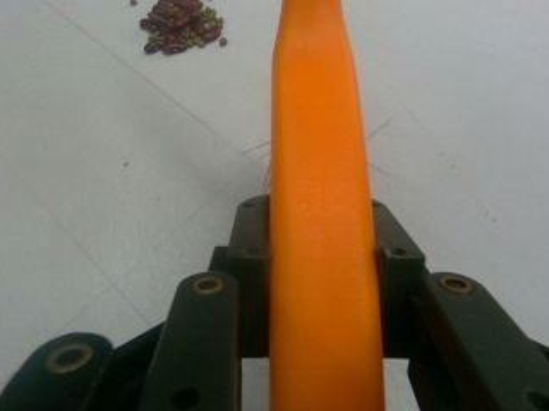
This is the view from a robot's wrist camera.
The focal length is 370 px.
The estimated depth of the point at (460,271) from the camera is 0.173 m.
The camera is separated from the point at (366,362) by 0.069 m.
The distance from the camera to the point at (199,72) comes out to 0.234 m.
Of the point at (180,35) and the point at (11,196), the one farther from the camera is the point at (180,35).
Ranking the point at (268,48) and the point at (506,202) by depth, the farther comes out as the point at (268,48).
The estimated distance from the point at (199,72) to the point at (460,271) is 0.186 m.
